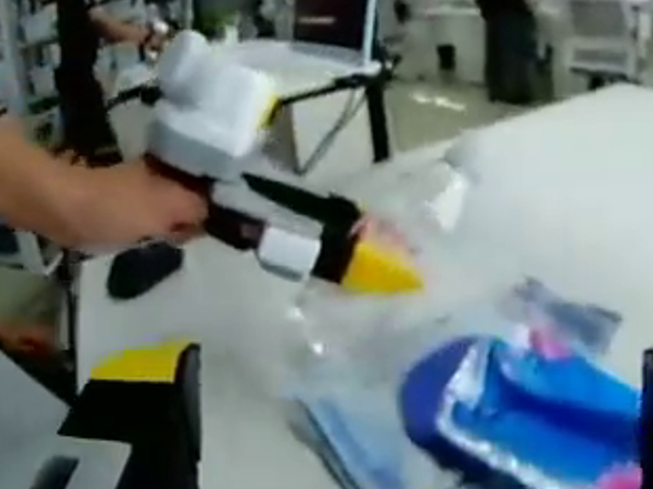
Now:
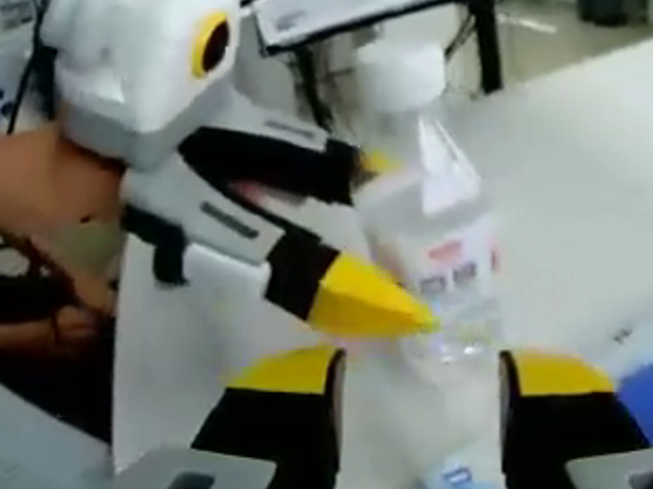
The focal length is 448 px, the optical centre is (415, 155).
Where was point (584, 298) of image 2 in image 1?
[423, 299]
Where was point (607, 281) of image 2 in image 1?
[442, 288]
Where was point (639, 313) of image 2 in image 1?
[457, 306]
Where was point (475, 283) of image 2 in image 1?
hidden
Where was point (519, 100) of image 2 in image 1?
[395, 167]
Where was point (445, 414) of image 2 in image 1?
[319, 370]
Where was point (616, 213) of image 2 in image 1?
[456, 245]
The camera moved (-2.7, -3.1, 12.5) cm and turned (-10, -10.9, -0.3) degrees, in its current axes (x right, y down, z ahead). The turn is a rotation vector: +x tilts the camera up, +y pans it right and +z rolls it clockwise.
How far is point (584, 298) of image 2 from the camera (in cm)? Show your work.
Same point in image 1: (423, 299)
Lens distortion: too large to triangulate
Estimated depth: about 25.5 cm
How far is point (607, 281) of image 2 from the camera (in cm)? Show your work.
Same point in image 1: (442, 288)
Lens distortion: too large to triangulate
Estimated depth: about 26.2 cm
